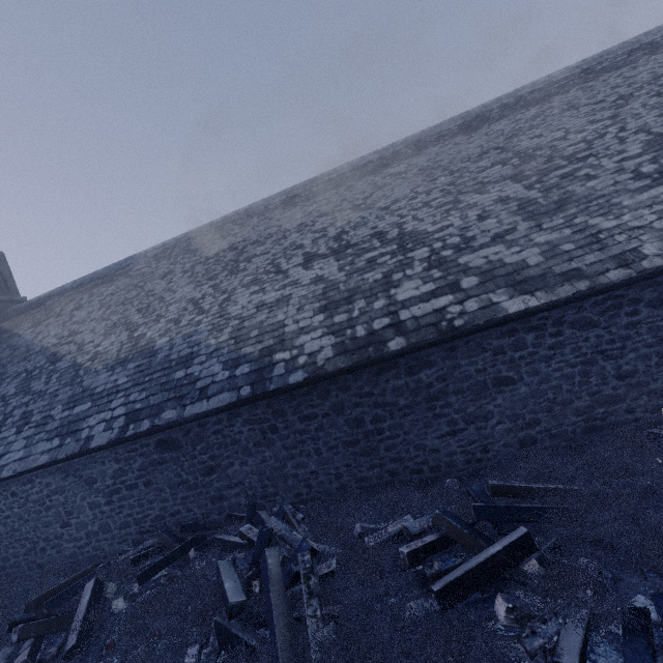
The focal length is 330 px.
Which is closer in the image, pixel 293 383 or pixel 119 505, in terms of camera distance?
pixel 293 383

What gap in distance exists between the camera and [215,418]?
7062mm

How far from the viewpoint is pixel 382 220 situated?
9227 mm

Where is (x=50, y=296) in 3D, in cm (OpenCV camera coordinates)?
(-1231, -152, 1451)

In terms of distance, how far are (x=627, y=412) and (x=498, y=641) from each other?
4603mm

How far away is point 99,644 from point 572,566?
6.87 m

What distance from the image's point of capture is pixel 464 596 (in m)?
3.86

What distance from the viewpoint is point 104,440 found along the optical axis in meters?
7.35

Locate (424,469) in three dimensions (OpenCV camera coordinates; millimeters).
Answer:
(1797, 2681, 6426)

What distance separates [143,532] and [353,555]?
5532mm

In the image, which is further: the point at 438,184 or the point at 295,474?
the point at 438,184

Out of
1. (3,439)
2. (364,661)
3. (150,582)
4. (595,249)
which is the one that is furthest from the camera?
(3,439)

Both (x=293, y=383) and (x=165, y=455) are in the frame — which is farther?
(x=165, y=455)

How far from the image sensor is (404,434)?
6422 mm

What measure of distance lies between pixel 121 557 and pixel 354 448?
5738 mm

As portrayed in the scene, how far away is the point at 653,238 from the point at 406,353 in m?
4.61

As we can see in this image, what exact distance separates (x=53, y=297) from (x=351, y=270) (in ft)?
45.7

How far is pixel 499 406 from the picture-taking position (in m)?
6.09

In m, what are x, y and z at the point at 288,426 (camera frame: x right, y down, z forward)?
(-0.88, 1.94, 6.79)

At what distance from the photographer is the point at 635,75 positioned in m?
9.48

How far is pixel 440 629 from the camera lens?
348cm

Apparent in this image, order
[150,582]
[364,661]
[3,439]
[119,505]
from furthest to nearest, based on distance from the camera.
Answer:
1. [3,439]
2. [119,505]
3. [150,582]
4. [364,661]

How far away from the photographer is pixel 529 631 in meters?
3.30
